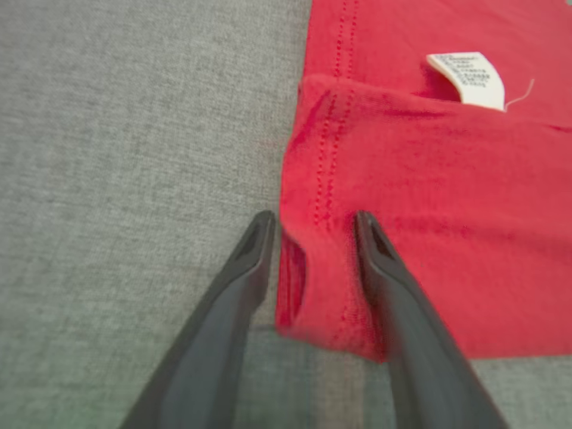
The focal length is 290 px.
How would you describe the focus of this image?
The image is somewhat soft, with the gripper fingers and the lower part of the photograph noticeably blurred.
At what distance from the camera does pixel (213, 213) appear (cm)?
Roughly 8.6 centimetres.
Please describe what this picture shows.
Two dark gripper fingers are positioned around the corner of a folded red cloth that has visible stitching and a white label, lying on a grey fabric surface.
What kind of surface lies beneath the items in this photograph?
A grey woven fabric surface
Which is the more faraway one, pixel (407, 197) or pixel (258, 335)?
Pixel (407, 197).
